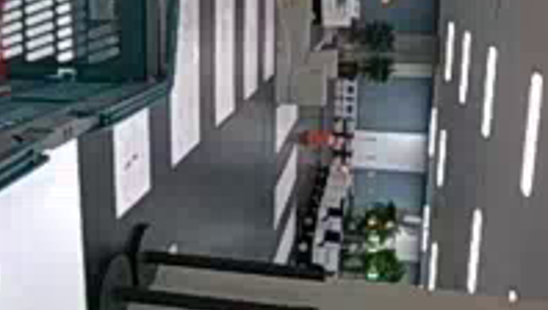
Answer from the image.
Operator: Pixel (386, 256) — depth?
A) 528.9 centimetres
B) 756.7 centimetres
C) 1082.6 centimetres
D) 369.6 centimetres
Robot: C)
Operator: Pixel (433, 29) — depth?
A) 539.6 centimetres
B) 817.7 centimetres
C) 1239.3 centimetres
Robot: C)
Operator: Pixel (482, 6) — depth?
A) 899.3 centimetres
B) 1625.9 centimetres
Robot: A)
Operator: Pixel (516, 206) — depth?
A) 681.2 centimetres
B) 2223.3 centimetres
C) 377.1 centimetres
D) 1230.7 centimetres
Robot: A)
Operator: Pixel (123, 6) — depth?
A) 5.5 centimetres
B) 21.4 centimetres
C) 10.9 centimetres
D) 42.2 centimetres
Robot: D)
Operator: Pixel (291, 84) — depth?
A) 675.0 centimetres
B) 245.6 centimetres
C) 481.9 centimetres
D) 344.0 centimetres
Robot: A)
